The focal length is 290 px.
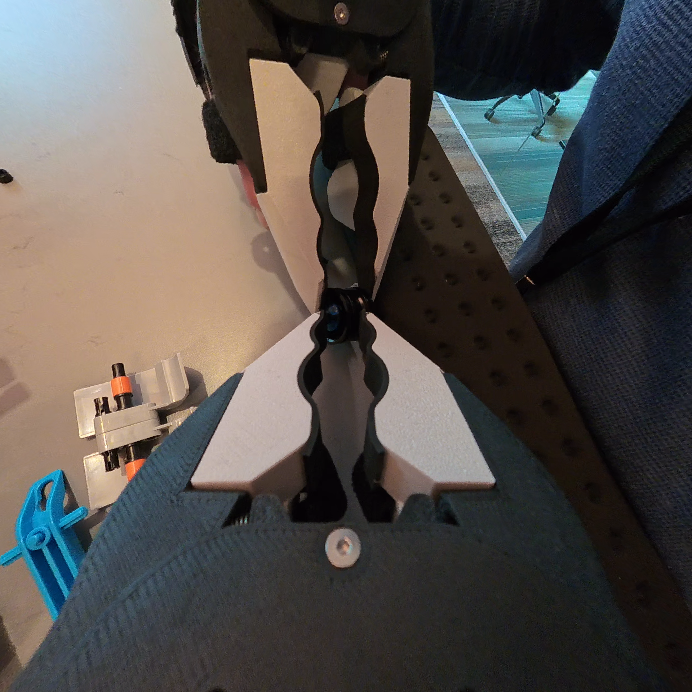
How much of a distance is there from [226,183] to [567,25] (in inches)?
10.72

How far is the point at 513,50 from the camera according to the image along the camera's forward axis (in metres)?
0.22

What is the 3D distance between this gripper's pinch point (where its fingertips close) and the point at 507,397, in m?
0.10

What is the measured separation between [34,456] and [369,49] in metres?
0.22

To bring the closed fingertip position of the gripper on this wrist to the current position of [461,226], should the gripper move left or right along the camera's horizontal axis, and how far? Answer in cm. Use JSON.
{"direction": "right", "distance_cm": 7.8}

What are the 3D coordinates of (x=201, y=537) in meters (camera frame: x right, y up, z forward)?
(-0.027, -0.036, 0.054)

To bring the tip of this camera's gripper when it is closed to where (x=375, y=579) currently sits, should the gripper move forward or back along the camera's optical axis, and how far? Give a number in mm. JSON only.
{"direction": "back", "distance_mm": 106}

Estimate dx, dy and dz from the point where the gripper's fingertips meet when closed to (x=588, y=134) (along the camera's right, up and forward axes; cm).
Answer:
(13.4, 10.1, 0.9)

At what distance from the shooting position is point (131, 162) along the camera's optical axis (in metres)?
0.20

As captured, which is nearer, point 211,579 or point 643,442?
point 211,579

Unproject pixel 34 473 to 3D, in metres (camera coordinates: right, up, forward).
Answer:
(-0.137, -0.056, 0.128)

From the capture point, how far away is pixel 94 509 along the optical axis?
0.12 meters

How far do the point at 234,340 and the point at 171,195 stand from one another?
0.11m

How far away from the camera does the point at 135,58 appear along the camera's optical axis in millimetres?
234

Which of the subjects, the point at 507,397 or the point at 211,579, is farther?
the point at 507,397

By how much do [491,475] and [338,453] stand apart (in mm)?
97

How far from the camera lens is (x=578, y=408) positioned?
161 millimetres

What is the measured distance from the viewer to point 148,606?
0.04m

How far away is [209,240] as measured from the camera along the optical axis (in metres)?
0.18

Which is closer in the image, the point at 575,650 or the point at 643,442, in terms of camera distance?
the point at 575,650

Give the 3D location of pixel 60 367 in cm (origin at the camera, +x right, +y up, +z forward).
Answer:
(-14.3, -1.1, 14.5)

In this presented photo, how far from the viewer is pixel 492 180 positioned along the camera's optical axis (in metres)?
1.97

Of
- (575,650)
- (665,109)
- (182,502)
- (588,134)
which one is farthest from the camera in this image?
(588,134)

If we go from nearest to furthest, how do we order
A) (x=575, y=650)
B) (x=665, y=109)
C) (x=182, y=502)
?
(x=575, y=650) < (x=182, y=502) < (x=665, y=109)

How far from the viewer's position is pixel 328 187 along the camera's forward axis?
7.22 inches

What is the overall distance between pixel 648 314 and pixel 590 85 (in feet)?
12.61

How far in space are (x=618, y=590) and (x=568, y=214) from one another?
19.0 cm
